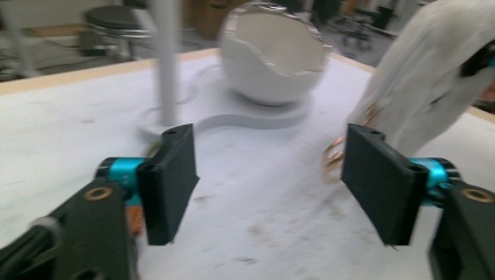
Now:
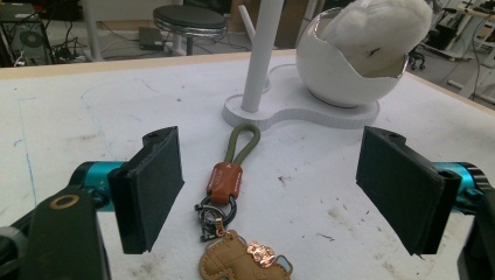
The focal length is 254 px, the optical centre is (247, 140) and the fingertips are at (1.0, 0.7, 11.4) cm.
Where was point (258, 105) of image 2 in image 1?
[178, 116]
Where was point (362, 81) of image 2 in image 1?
[283, 77]
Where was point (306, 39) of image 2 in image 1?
[225, 37]
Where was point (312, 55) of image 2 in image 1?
[232, 54]
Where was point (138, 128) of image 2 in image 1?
[31, 164]
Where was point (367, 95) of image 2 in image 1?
[293, 90]
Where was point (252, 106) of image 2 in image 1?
[170, 119]
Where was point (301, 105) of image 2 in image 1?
[228, 110]
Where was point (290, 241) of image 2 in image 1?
[205, 273]
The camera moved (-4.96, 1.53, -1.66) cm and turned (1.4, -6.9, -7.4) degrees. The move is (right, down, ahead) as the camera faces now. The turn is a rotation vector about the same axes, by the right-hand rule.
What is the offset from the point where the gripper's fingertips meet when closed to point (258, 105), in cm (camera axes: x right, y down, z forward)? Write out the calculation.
In image 1: (178, 116)
Lens distortion: small
With the camera's turn undone = (178, 116) rotated by (-1.4, 6.9, 7.4) degrees = (213, 116)
Disparity in x = 213 - 258 = -45 px
Pixels from centre = 213 - 247 = -34 px
Depth = (focal length · move right - pixels from centre · move ahead) / disparity = (254 · (-4.96) - (-34) · (-1.66)) / (-45) = (-1259.84 - 56.44) / (-45) = -1316.28 / (-45) = 29.3 cm
Right of the camera = (x - centre x) · depth / focal length = (258 - 247) · 29.3 / 254 = 1.3 cm
Down from the camera = (y - centre y) · depth / focal length = (105 - 140) · 29.3 / 254 = -4.0 cm
Offset = (right, down, depth) - fingertips = (1.3, -4.0, 29.3) - (1.0, 0.7, 11.4) = (0.3, -4.7, 17.9) cm
Is that point where the fingertips would close? no
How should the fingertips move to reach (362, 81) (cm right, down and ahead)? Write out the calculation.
In image 1: (283, 77)
Lens distortion: small
With the camera's turn undone = (283, 77) rotated by (-1.4, 6.9, 7.4) degrees = (322, 89)
Disparity in x = 322 - 362 = -40 px
Pixels from centre = 322 - 247 = 75 px
Depth = (focal length · move right - pixels from centre · move ahead) / disparity = (254 · (-4.96) - 75 · (-1.66)) / (-40) = (-1259.84 - (-124.5)) / (-40) = -1135.34 / (-40) = 28.4 cm
Right of the camera = (x - centre x) · depth / focal length = (362 - 247) · 28.4 / 254 = 12.9 cm
Down from the camera = (y - centre y) · depth / focal length = (81 - 140) · 28.4 / 254 = -6.6 cm
Offset = (right, down, depth) - fingertips = (12.9, -6.6, 28.4) - (1.0, 0.7, 11.4) = (11.9, -7.3, 17.0) cm
Is that point where the fingertips would close? no
